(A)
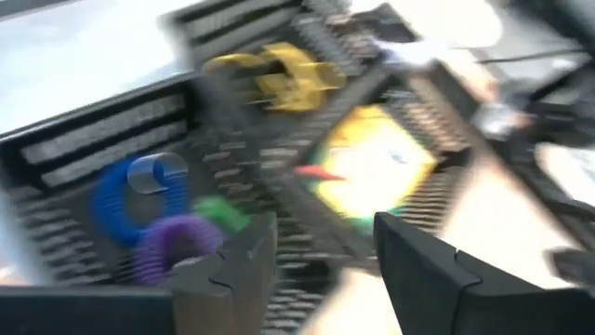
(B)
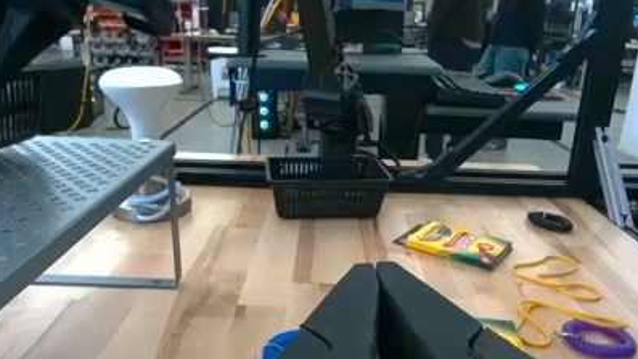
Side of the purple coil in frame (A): left.
